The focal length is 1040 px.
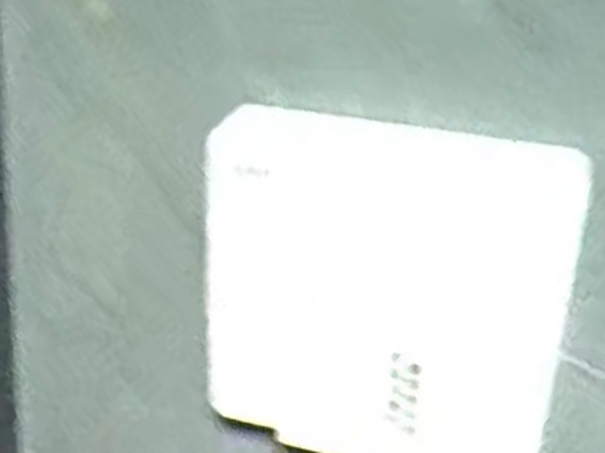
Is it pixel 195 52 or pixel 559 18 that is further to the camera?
pixel 195 52

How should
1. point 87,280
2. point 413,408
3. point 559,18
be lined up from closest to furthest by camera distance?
1. point 559,18
2. point 413,408
3. point 87,280

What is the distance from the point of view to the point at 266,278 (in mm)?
253

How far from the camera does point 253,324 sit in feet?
0.857

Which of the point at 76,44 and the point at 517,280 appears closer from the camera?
the point at 517,280

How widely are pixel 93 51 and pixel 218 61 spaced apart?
34mm

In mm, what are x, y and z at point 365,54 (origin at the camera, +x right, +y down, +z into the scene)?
(15, -41, 252)

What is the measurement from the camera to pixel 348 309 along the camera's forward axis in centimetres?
25.2

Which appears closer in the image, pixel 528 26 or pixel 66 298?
pixel 528 26

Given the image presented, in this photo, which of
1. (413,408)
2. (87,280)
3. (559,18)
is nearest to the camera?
(559,18)

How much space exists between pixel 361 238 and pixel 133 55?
0.251 ft

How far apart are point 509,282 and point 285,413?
7.0 cm

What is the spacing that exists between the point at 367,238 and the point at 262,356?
4.4 cm

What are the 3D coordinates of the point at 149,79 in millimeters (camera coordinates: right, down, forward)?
(-40, -38, 268)

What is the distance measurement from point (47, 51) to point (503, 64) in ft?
0.387

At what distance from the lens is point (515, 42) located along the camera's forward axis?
0.237m

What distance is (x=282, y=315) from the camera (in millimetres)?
257

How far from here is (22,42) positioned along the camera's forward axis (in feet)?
0.891

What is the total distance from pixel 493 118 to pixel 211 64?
71mm

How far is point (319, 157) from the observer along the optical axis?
0.251 meters

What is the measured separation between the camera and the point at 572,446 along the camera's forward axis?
0.266m

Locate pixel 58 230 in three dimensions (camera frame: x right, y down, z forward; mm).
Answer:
(-69, 1, 293)

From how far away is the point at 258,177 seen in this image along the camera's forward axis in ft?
0.796
